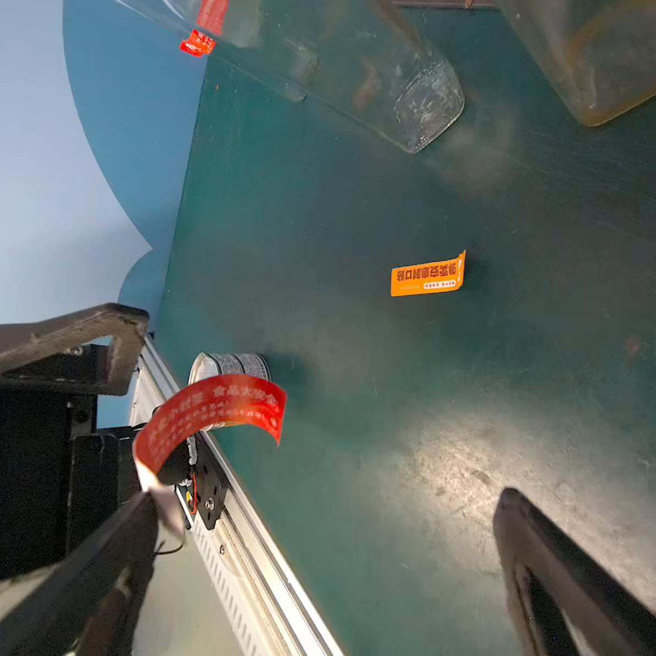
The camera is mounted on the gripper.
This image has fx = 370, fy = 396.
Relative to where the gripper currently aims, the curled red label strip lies 36 millimeters left and 2 millimeters up.
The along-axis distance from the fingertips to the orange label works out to 189 millimeters.
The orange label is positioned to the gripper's right.
